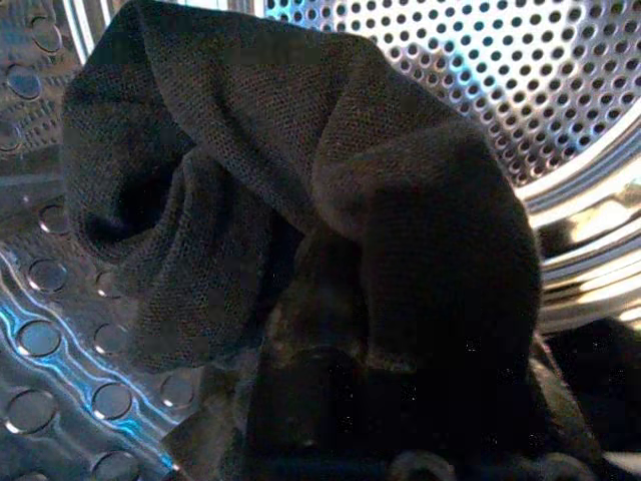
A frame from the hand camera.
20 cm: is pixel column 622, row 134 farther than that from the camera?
yes
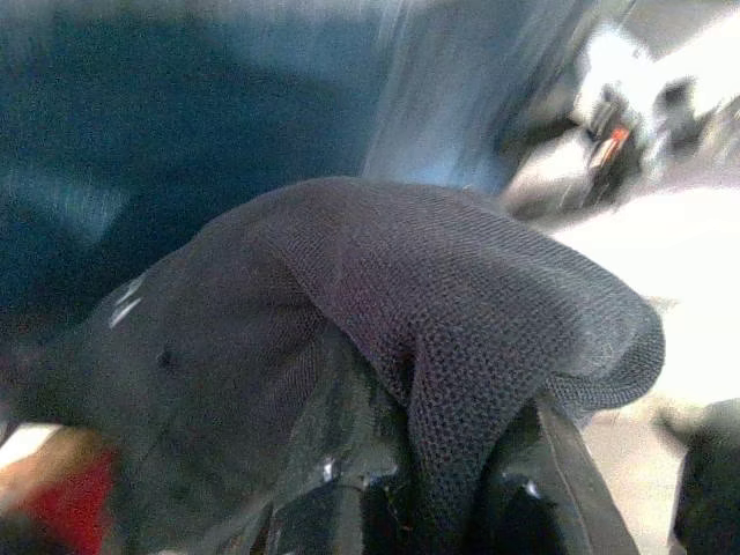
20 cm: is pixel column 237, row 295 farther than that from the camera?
no
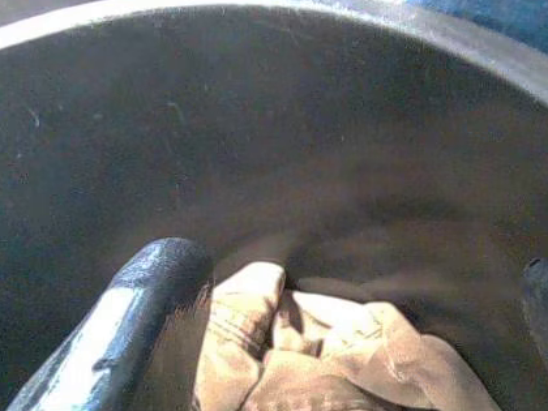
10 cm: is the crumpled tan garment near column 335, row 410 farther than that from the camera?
yes
